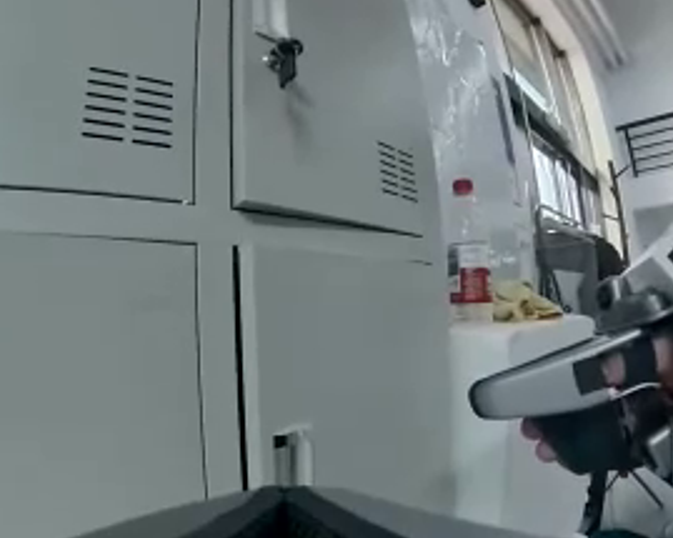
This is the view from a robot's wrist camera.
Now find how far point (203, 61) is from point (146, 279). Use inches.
about 7.7 inches
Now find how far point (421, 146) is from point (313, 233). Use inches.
about 9.0 inches
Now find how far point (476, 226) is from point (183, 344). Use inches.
about 19.2 inches
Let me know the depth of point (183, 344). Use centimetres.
about 25.1 centimetres
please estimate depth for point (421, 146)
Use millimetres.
about 484 millimetres
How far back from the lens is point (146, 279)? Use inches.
about 9.5 inches
